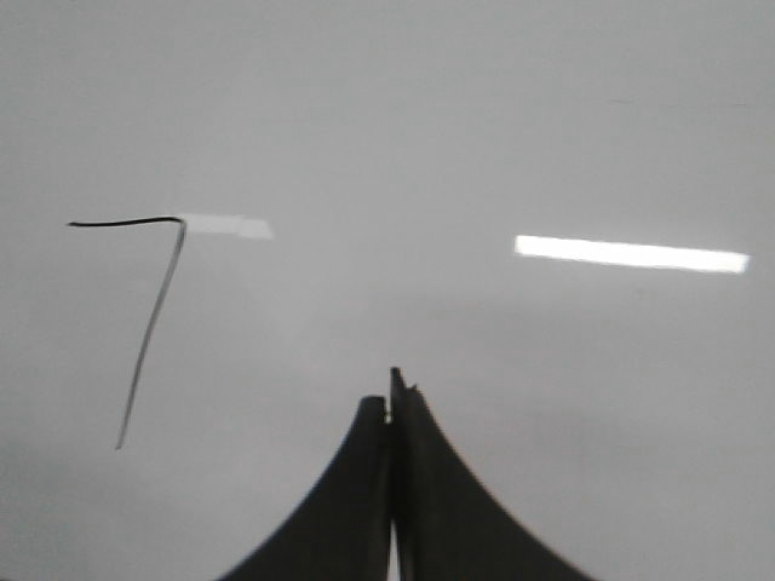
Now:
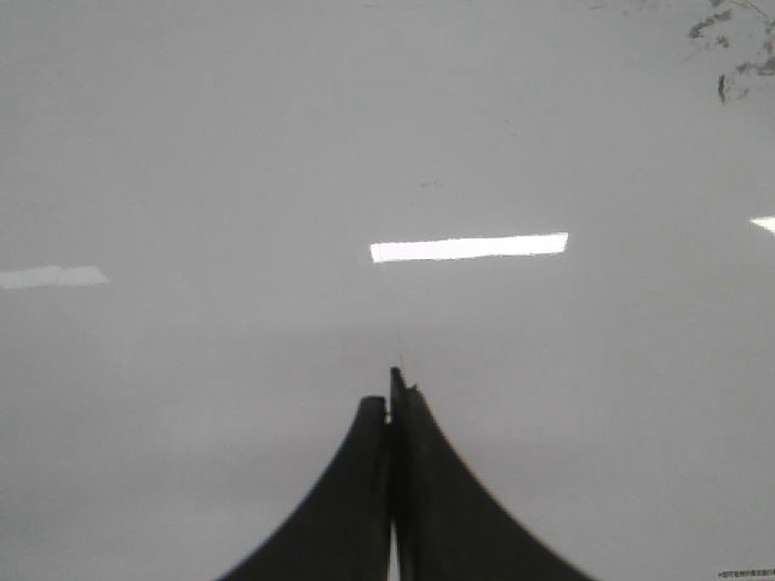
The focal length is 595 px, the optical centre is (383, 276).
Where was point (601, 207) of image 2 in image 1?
out of view
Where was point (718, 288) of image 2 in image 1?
out of view
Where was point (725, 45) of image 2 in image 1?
out of view
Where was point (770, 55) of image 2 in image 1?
out of view
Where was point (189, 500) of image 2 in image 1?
hidden
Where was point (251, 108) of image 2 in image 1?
[474, 192]
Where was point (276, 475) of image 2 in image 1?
hidden
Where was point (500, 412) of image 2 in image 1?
[690, 547]
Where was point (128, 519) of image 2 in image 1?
hidden
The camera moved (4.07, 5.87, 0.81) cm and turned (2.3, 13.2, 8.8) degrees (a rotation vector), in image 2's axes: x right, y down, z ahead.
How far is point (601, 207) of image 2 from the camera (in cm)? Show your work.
Match in image 1: out of view, so can't triangulate
Depth ≈ 32.7 cm
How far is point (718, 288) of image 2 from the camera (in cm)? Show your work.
Match in image 1: out of view, so can't triangulate
Depth ≈ 32.4 cm
